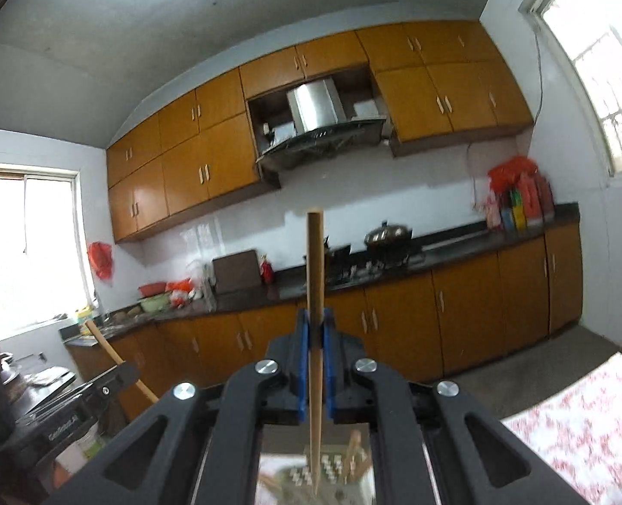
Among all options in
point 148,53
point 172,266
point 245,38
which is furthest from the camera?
point 172,266

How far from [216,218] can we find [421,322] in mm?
1779

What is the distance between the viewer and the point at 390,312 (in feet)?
4.45

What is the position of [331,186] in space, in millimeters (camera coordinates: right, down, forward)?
(152, -496, 1935)

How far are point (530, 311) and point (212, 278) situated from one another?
94.26 inches

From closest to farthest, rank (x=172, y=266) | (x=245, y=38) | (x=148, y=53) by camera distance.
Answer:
(x=148, y=53) < (x=245, y=38) < (x=172, y=266)

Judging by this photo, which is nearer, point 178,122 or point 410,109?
point 410,109

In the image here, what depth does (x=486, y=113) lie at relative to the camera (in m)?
1.30

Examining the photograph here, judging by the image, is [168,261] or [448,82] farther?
[168,261]

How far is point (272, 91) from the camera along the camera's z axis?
1.59m

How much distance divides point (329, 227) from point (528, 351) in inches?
67.15

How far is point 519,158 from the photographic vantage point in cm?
146.2

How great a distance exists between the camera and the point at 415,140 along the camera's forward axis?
57.31 inches

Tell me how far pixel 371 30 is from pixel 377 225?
150.9 cm

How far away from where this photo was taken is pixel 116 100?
160.4 cm

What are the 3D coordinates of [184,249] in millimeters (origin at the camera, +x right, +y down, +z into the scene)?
(-1174, -30, 2262)

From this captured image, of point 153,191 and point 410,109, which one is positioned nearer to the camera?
point 410,109

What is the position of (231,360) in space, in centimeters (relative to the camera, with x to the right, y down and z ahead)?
(-52.0, 71.1, 158.0)

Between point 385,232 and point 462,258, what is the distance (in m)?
0.49

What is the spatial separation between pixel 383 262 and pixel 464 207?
2.755 feet

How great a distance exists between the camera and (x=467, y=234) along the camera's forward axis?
1.73m

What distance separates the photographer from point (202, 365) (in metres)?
1.64

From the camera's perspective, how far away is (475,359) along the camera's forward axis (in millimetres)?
1277
